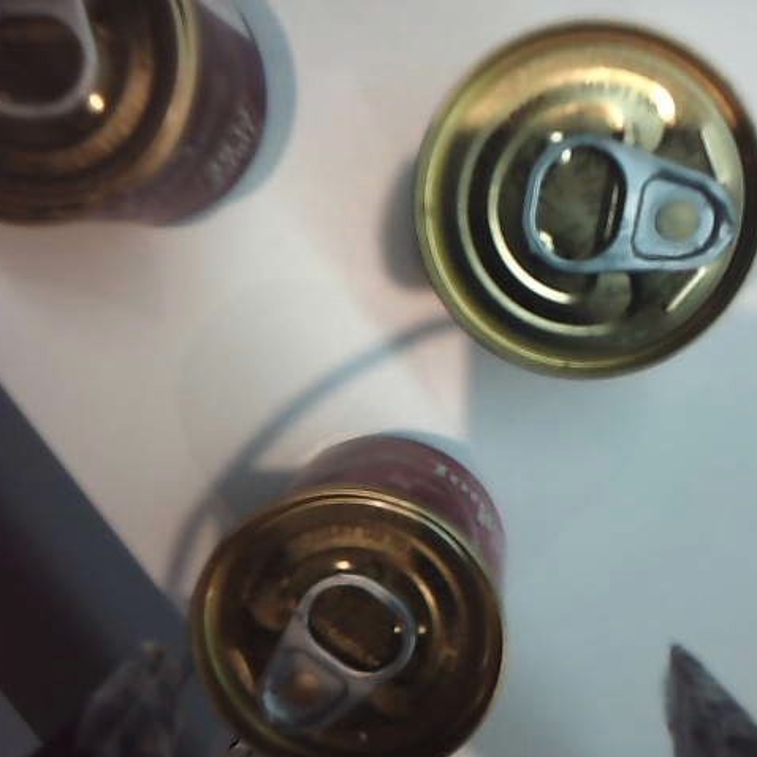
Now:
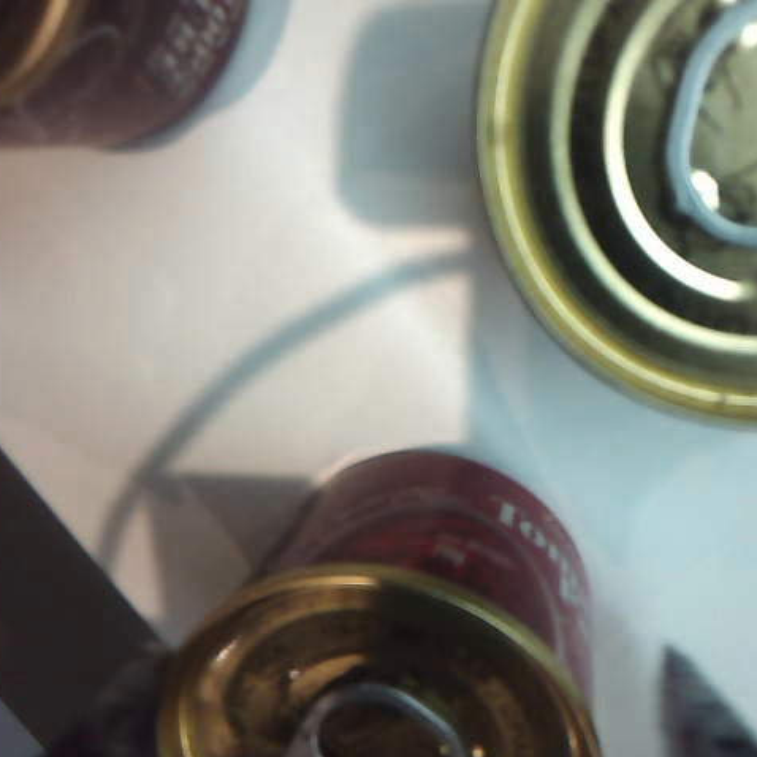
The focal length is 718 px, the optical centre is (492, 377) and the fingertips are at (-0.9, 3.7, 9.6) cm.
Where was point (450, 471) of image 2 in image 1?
[404, 444]
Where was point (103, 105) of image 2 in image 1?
[175, 195]
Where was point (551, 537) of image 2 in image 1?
[473, 489]
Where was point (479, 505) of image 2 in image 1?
[421, 463]
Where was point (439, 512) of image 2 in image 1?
[393, 463]
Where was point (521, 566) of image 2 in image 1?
[450, 496]
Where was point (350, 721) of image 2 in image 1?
[332, 604]
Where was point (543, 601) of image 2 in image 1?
[465, 516]
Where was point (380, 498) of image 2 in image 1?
[356, 456]
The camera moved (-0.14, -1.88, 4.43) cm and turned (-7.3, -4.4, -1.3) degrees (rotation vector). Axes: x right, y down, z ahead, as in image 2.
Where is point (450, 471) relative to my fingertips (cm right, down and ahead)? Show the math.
Same point in image 1: (404, 444)
Lens distortion: small
Corrected for the turn = (404, 444) rotated by (7.3, 4.4, 1.3) degrees = (459, 351)
Parallax in y = 351 - 471 = -120 px
Pixels from centre = 351 - 377 = -26 px
Depth = (focal length * move down - pixels from centre * move ahead) / parallax = (718 * (-1.88) - (-26) * 4.43) / (-120) = (-1349.84 - (-115.18)) / (-120) = -1234.66 / (-120) = 10.3 cm
Right of the camera = (x - centre x) * depth / focal length = (450 - 492) * 10.3 / 718 = -0.6 cm
Down from the camera = (y - centre y) * depth / focal length = (471 - 377) * 10.3 / 718 = 1.3 cm
From the fingertips = (right, down, depth) - fingertips = (-0.6, 1.3, 10.3) - (-0.9, 3.7, 9.6) = (0.3, -2.4, 0.7) cm
Between the fingers? no
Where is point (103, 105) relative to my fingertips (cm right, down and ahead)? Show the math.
Same point in image 1: (175, 195)
Lens distortion: small
Corrected for the turn = (175, 195) rotated by (7.3, 4.4, 1.3) degrees = (233, 94)
Parallax in x = 233 - 103 = 130 px
Pixels from centre = 233 - 492 = -259 px
Depth = (focal length * move right - pixels from centre * move ahead) / parallax = (718 * (-0.14) - (-259) * 4.43) / 130 = (-100.52 - (-1147.37)) / 130 = 1046.85 / 130 = 8.1 cm
Right of the camera = (x - centre x) * depth / focal length = (103 - 492) * 8.1 / 718 = -4.4 cm
Down from the camera = (y - centre y) * depth / focal length = (105 - 377) * 8.1 / 718 = -3.1 cm
From the fingertips = (right, down, depth) - fingertips = (-4.4, -3.1, 8.1) - (-0.9, 3.7, 9.6) = (-3.5, -6.8, -1.5) cm
Between the fingers? no
